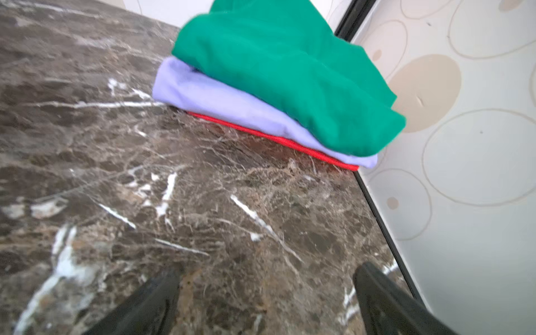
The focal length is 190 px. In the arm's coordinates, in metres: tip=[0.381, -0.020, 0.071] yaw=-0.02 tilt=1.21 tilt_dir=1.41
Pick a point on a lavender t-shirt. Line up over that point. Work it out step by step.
Lavender t-shirt: pixel (220, 101)
Where the gripper would land: (238, 294)
Offset right in the image ≈ -0.047 m
Offset up in the image ≈ 0.145 m
Image right, in the arm's axes = (cos(yaw), sin(yaw)) = (cos(-0.02), sin(-0.02)) = (1.000, -0.020)
Image up, in the arm's axes = (-sin(yaw), cos(yaw)) = (0.020, 1.000)
Move = offset right × image right + offset up × image up = -0.047 × (1.000, -0.020) + 0.145 × (0.020, 1.000) = (-0.044, 0.146) m
Goal = tip + move = (0.381, -0.020) + (-0.044, 0.146) = (0.337, 0.126) m
Distance to move = √((-0.044)² + 0.146²) = 0.152 m
Already lined up (within 0.02 m)? 0.152 ≥ 0.02, so no
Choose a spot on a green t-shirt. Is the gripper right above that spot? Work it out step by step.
Green t-shirt: pixel (289, 81)
Where the gripper would land: (238, 294)
Offset right in the image ≈ 0.010 m
Offset up in the image ≈ 0.149 m
Image right, in the arm's axes = (cos(yaw), sin(yaw)) = (cos(-0.02), sin(-0.02)) = (1.000, -0.020)
Image up, in the arm's axes = (-sin(yaw), cos(yaw)) = (0.020, 1.000)
Move = offset right × image right + offset up × image up = 0.010 × (1.000, -0.020) + 0.149 × (0.020, 1.000) = (0.013, 0.149) m
Goal = tip + move = (0.381, -0.020) + (0.013, 0.149) = (0.394, 0.129) m
Distance to move = √(0.013² + 0.149²) = 0.150 m
Lined up (within 0.02 m)? 0.150 ≥ 0.02, so no
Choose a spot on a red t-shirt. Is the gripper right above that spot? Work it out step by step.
Red t-shirt: pixel (275, 139)
Where the gripper would land: (238, 294)
Offset right in the image ≈ 0.027 m
Offset up in the image ≈ 0.156 m
Image right, in the arm's axes = (cos(yaw), sin(yaw)) = (cos(-0.02), sin(-0.02)) = (1.000, -0.020)
Image up, in the arm's axes = (-sin(yaw), cos(yaw)) = (0.020, 1.000)
Move = offset right × image right + offset up × image up = 0.027 × (1.000, -0.020) + 0.156 × (0.020, 1.000) = (0.030, 0.155) m
Goal = tip + move = (0.381, -0.020) + (0.030, 0.155) = (0.411, 0.135) m
Distance to move = √(0.030² + 0.155²) = 0.158 m
Lined up (within 0.02 m)? 0.158 ≥ 0.02, so no
